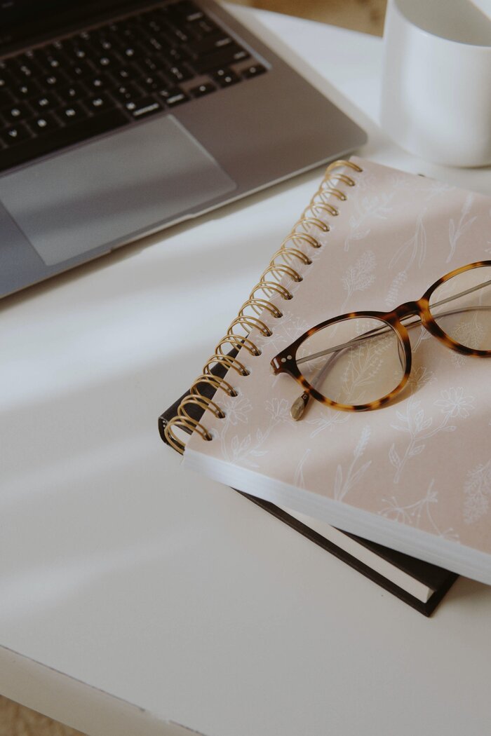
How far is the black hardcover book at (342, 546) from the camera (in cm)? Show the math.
Opposite edges: (167, 411), (442, 601)
Physical span ≈ 19.1 cm
Span in the image = sqrt((442 - 167)^2 + (601 - 411)^2) = 334 px
Focal length ≈ 730 px
Depth = focal length * physical span / span in the image = 730 * 19.1 / 334 = 41.7 cm
